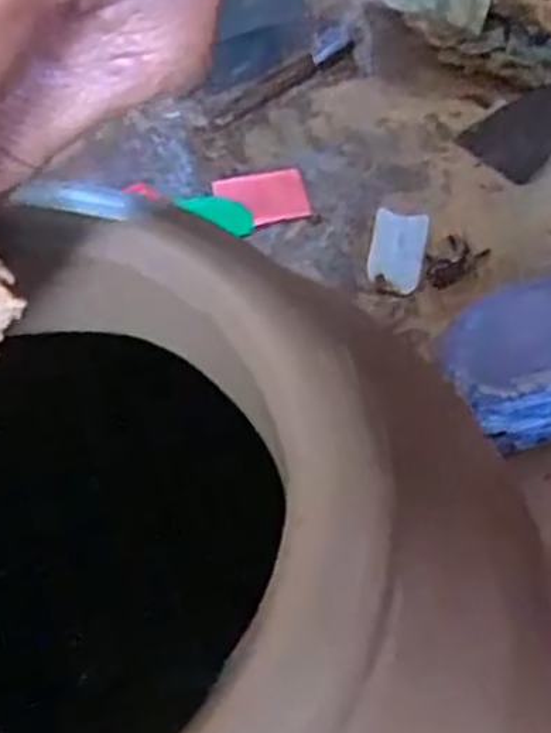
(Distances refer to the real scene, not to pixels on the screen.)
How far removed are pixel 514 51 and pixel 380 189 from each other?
0.177 meters

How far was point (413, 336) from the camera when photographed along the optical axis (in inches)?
25.38

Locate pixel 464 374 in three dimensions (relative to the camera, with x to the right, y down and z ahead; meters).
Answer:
(0.121, 0.006, 0.583)

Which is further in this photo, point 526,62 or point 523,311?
point 526,62

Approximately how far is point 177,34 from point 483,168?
2.006 feet

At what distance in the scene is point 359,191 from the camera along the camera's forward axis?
71.6cm

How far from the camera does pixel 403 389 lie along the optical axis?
0.258m

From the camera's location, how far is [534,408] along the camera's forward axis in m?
0.566

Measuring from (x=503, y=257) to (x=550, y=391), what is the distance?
0.149m

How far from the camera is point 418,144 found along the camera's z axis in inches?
29.28

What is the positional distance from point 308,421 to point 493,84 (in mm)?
686

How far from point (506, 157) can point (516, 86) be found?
7.9 cm

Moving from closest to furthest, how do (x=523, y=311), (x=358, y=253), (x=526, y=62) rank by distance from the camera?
(x=523, y=311) → (x=358, y=253) → (x=526, y=62)

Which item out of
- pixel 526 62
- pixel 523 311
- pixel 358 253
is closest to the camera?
pixel 523 311

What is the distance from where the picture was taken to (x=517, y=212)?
705mm

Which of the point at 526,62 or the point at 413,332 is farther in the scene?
the point at 526,62

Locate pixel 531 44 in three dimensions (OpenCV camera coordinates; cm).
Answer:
(21.1, -26.4, 76.8)

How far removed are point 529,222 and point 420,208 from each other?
0.082 meters

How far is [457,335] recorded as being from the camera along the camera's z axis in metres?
0.612

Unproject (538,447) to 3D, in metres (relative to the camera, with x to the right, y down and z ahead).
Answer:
(0.174, 0.054, 0.597)

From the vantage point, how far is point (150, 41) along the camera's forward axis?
0.148 metres

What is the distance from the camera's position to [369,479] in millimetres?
152
